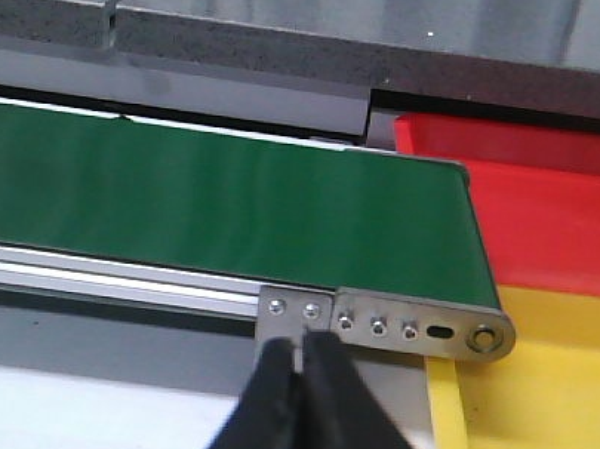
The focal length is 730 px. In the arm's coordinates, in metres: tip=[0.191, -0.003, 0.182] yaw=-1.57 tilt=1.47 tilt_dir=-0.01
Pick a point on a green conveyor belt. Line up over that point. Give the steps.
Green conveyor belt: at (119, 188)
Spot straight below the gripper: below the picture
Offset right in the picture ≈ -0.088 m
Offset up in the picture ≈ 0.252 m
Picture right, in the arm's axes = (cos(yaw), sin(yaw)) = (cos(-1.57), sin(-1.57)) = (0.001, -1.000)
Picture up, in the arm's axes = (-sin(yaw), cos(yaw)) = (1.000, 0.001)
Move = offset right × picture right + offset up × picture up = -0.088 × (0.001, -1.000) + 0.252 × (1.000, 0.001) = (0.252, 0.088) m
New position = tip + move = (0.191, -0.003) + (0.252, 0.088) = (0.443, 0.085) m
Distance to move = √(0.252² + 0.088²) = 0.267 m
Already lined up (within 0.02 m)? 0.267 ≥ 0.02, so no
